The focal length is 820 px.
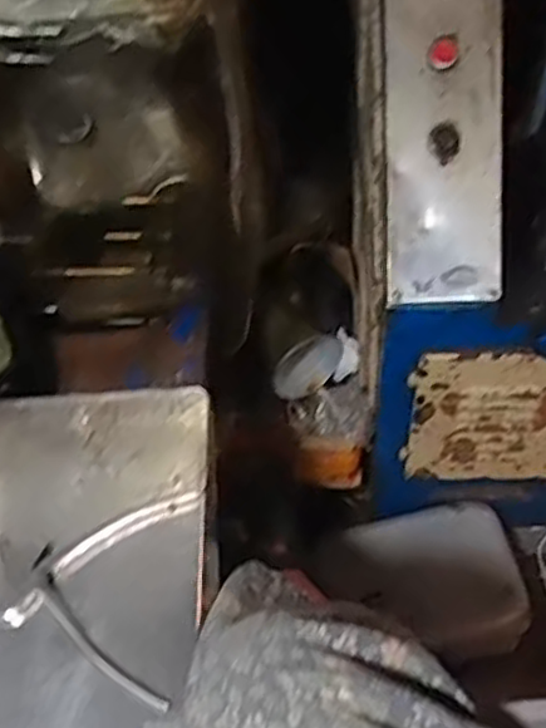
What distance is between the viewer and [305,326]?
1.215 metres

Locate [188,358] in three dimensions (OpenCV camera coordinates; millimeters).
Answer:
(-85, -4, 834)

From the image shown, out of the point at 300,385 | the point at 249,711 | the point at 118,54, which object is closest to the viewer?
the point at 249,711

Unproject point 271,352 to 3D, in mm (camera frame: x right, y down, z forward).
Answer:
(-2, -15, 1181)

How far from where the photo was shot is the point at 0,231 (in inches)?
30.10

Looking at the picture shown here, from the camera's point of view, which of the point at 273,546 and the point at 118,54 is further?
the point at 273,546

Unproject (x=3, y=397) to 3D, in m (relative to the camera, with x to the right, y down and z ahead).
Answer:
(-0.239, 0.031, 0.727)

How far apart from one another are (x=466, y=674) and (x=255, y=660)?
3.038 ft

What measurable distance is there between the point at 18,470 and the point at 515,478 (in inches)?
32.01

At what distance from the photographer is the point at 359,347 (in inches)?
47.76

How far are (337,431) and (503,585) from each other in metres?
0.358

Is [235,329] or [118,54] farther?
[235,329]

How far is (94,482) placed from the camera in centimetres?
67.9

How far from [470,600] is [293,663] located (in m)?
0.857

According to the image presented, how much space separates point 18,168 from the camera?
0.730m

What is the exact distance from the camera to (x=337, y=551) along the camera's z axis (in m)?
1.266

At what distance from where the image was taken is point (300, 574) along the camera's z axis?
0.883 meters

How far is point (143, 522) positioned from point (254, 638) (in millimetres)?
182

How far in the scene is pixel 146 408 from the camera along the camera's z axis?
0.716 m

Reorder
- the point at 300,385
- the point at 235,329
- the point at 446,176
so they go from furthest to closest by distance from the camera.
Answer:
the point at 300,385, the point at 446,176, the point at 235,329

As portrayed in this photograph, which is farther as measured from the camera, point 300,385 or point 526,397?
point 300,385

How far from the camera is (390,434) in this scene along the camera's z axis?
117.7 centimetres

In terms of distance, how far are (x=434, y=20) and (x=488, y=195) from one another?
198mm
